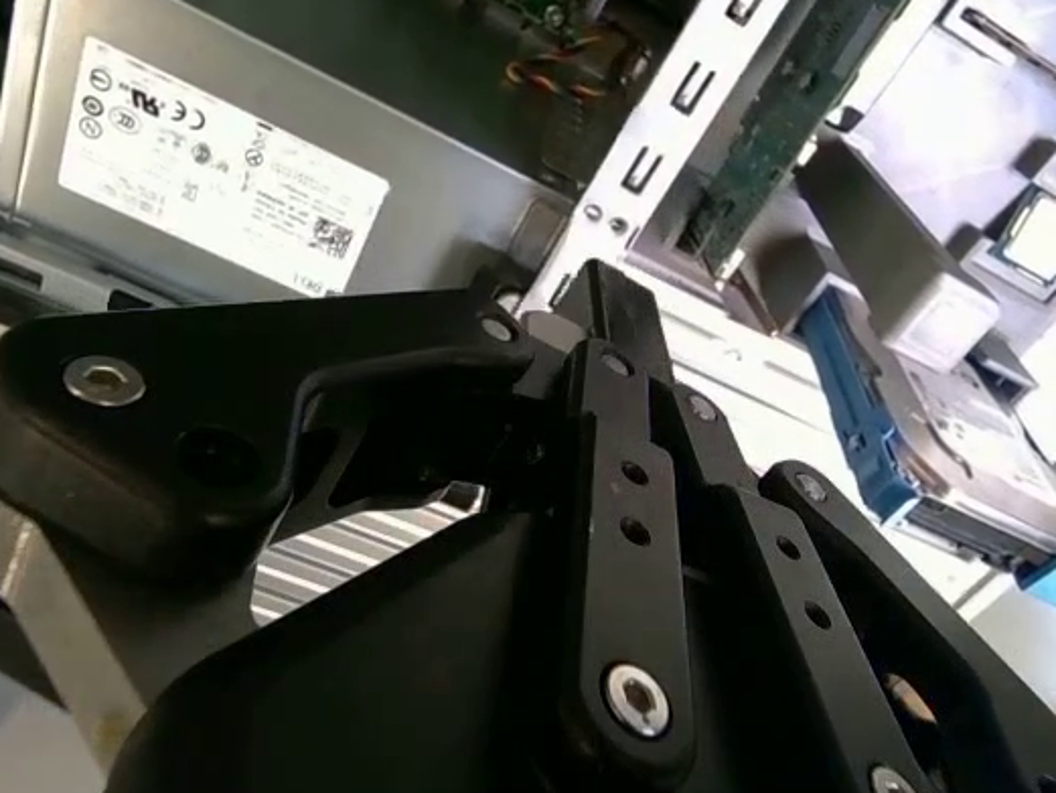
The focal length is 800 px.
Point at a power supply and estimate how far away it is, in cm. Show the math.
Location: (234, 132)
Opposite edges: (3, 102), (523, 102)
Size in pixels = 523 - 3 = 520 px
True size ≈ 13.8 cm
Distance = focal length * true size / size in pixels = 800 * 13.8 / 520 = 21.2 cm
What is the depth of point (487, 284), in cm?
20.9
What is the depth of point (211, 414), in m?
0.07
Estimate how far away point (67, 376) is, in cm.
7.0
